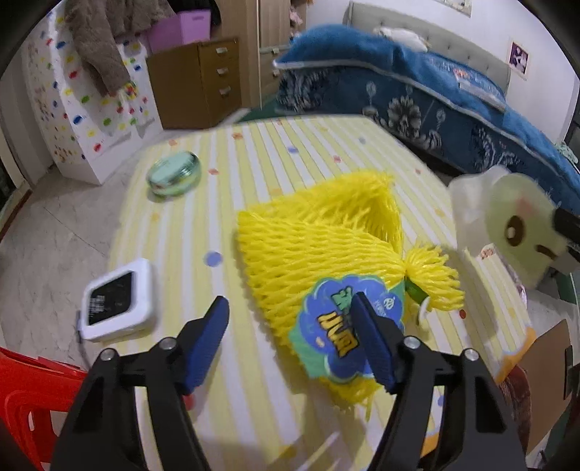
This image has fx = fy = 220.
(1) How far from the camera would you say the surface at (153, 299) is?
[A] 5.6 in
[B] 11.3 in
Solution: A
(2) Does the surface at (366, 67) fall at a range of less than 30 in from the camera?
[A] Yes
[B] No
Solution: A
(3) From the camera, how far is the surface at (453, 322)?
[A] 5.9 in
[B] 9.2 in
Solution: A
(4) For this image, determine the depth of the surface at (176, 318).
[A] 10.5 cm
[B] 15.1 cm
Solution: B
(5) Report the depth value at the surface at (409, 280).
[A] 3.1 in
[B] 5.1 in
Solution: B
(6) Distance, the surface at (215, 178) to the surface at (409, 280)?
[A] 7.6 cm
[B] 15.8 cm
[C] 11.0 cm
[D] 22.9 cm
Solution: D
